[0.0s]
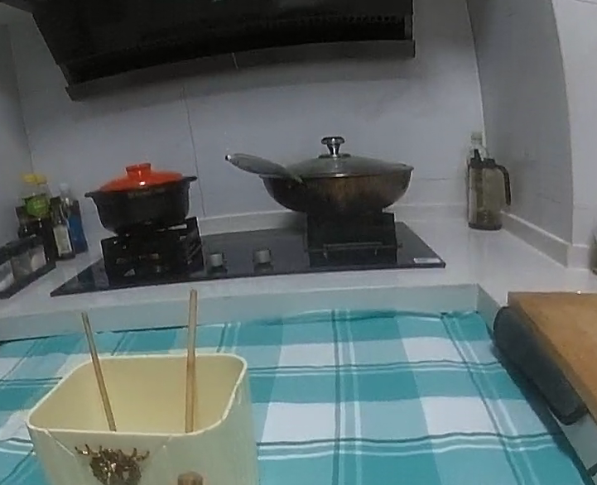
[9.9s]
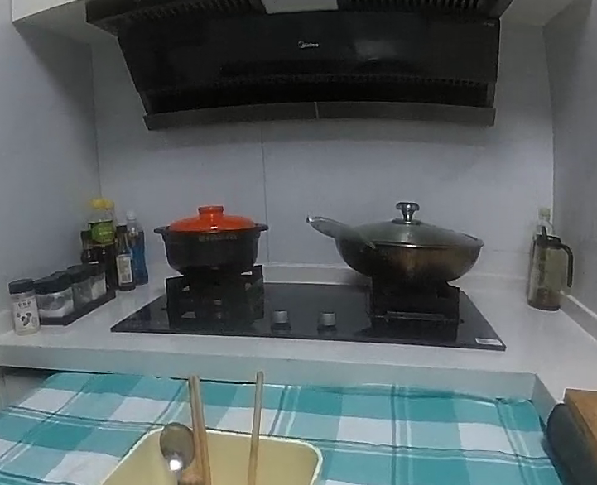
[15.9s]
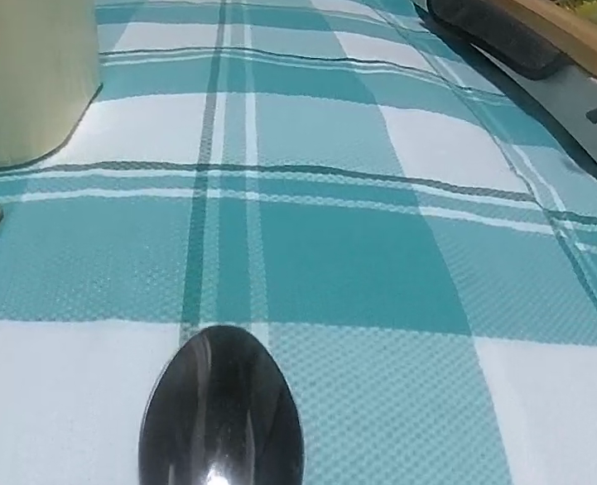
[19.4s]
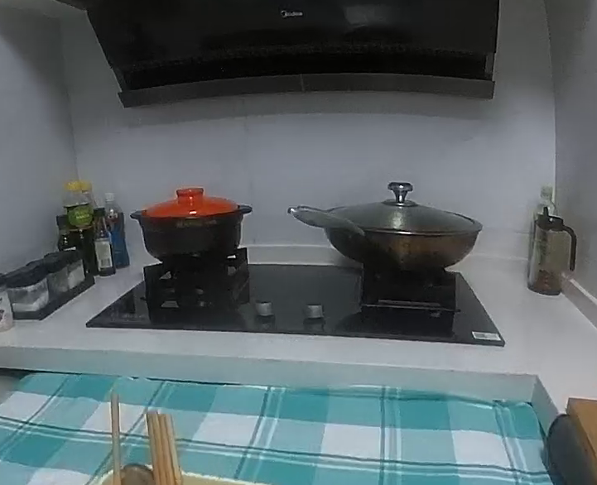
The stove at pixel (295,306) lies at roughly 95.4cm from the camera.
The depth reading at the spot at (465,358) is 74.6cm.
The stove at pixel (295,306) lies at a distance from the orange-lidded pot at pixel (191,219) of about 25.6cm.
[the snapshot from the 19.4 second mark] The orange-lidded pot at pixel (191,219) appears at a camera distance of 96.2cm.
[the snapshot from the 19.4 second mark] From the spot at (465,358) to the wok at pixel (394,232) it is 24.1cm.
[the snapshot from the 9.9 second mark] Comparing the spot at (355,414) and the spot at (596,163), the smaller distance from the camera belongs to the spot at (355,414).
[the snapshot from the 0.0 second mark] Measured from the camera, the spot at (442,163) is 132.8cm away.
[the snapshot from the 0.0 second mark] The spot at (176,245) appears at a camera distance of 106.3cm.
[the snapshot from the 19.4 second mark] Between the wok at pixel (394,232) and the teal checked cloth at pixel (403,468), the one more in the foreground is the teal checked cloth.
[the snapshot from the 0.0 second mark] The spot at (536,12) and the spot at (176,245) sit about 90.6cm from each other.
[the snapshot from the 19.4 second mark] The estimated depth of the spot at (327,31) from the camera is 103.7cm.
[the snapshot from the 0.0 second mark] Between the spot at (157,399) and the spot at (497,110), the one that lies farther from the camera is the spot at (497,110).
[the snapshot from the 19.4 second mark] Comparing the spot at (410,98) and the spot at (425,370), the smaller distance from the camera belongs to the spot at (425,370).
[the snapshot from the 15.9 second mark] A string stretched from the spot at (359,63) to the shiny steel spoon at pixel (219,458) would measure 33.4cm.
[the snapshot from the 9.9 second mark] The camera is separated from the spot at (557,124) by 119.3cm.
